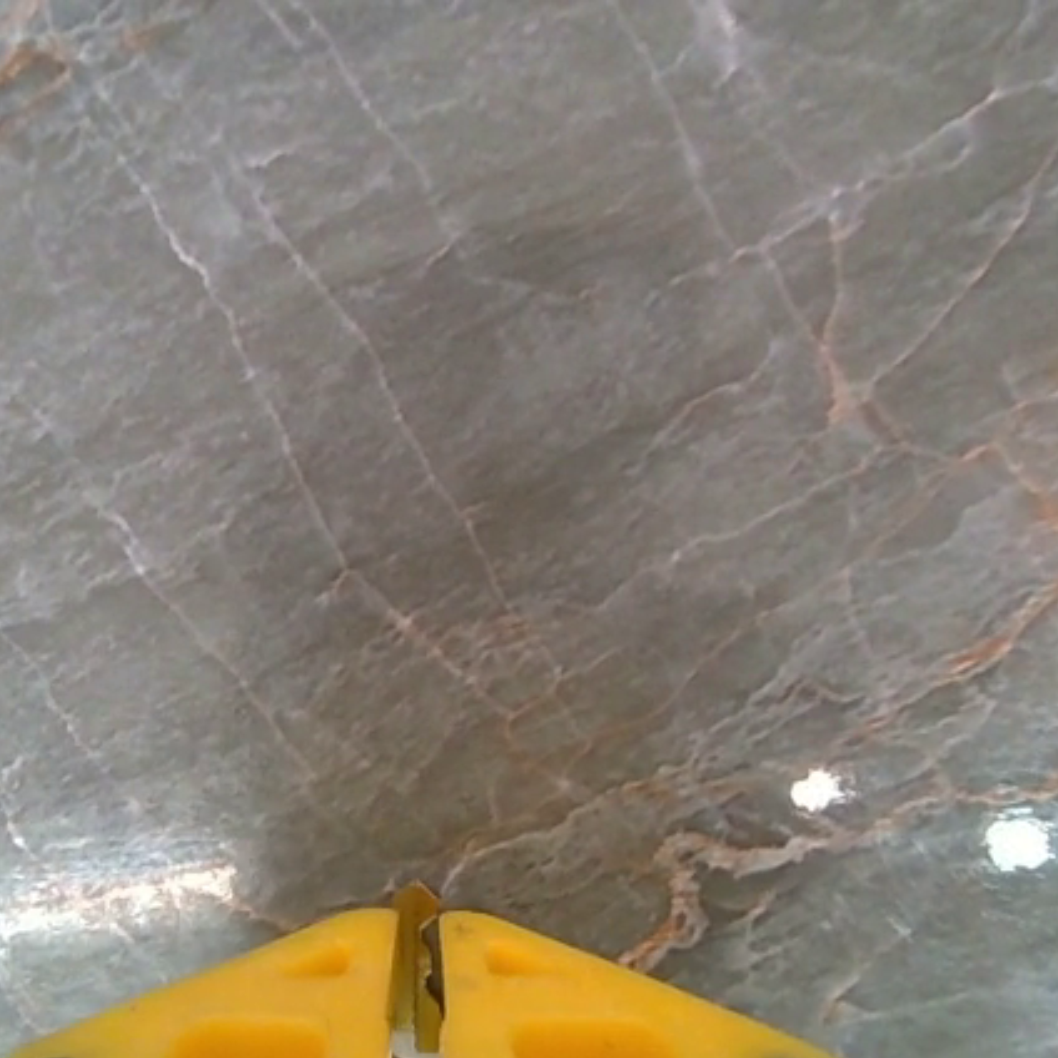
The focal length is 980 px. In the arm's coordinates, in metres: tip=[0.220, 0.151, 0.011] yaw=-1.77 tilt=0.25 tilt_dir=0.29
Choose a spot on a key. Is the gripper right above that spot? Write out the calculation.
Key: at (412, 914)
Going straight down, the gripper lands at: (423, 956)
Offset right in the image ≈ -0.001 m
Offset up in the image ≈ 0.005 m
Image right, in the arm's axes = (cos(yaw), sin(yaw)) = (cos(-1.77), sin(-1.77)) = (-0.198, -0.980)
Image up, in the arm's axes = (-sin(yaw), cos(yaw)) = (0.980, -0.198)
Move = offset right × image right + offset up × image up = -0.001 × (-0.198, -0.980) + 0.005 × (0.980, -0.198) = (0.005, 0.000) m
New position = tip + move = (0.220, 0.151) + (0.005, 0.000) = (0.225, 0.151) m
Distance to move = √(0.005² + 0.000²) = 0.005 m
Lined up (within 0.02 m)? 0.005 < 0.02, so yes
